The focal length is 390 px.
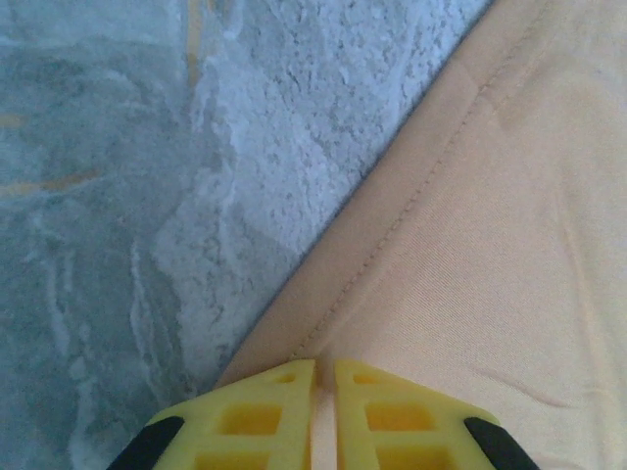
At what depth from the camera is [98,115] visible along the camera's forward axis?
6.2cm

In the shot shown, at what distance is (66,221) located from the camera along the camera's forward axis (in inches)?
2.51

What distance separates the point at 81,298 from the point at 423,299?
8.0cm

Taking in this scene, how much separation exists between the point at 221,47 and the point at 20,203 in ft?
0.137

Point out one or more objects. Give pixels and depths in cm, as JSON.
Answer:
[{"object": "hem", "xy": [353, 239], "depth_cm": 8.9}]

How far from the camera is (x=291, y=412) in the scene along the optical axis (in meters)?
0.065

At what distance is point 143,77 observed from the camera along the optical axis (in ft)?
0.207

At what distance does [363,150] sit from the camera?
0.084m

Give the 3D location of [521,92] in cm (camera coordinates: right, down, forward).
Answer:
(5.3, -3.7, 9.9)

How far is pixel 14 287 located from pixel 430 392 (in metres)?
0.075

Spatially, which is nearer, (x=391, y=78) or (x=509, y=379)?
(x=391, y=78)

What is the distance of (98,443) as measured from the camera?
77 mm

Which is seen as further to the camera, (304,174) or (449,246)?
(449,246)

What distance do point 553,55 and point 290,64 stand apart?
7.4 centimetres

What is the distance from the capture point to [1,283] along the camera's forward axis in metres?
0.062

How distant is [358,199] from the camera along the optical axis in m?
0.087

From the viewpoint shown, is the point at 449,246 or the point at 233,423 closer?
the point at 233,423

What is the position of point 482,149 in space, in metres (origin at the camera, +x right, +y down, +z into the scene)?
(0.042, -0.022, 0.098)
